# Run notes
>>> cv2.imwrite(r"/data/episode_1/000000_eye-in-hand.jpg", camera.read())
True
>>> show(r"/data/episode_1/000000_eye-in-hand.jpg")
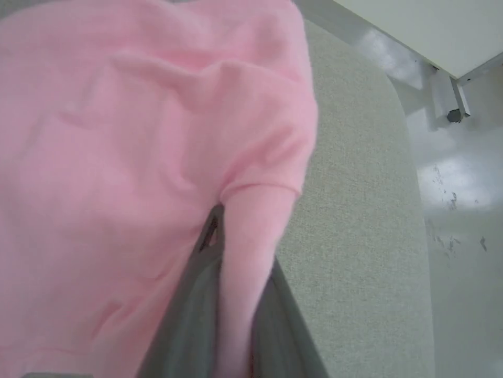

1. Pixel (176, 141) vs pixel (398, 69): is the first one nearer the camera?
yes
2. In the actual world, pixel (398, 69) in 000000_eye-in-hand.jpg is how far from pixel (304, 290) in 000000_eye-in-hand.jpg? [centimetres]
126
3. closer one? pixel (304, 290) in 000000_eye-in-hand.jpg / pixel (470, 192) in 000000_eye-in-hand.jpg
pixel (304, 290) in 000000_eye-in-hand.jpg
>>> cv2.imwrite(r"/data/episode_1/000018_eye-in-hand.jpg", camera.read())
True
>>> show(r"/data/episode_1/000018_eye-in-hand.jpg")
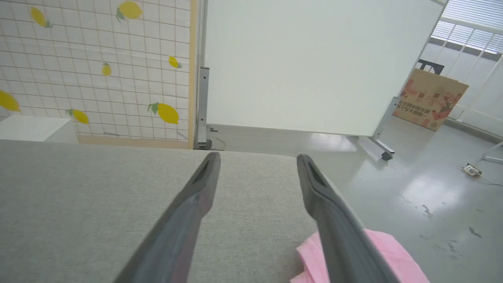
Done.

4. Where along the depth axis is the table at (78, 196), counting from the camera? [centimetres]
23
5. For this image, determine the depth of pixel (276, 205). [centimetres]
28
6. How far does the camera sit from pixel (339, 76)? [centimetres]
101
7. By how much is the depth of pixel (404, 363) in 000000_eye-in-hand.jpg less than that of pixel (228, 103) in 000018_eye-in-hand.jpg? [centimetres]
81
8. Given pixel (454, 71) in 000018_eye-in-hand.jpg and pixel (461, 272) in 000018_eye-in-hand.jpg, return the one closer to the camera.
pixel (461, 272) in 000018_eye-in-hand.jpg
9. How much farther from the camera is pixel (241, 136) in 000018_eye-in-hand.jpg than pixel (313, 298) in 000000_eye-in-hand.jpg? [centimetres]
97
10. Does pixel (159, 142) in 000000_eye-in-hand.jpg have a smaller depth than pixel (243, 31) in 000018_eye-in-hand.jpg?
yes
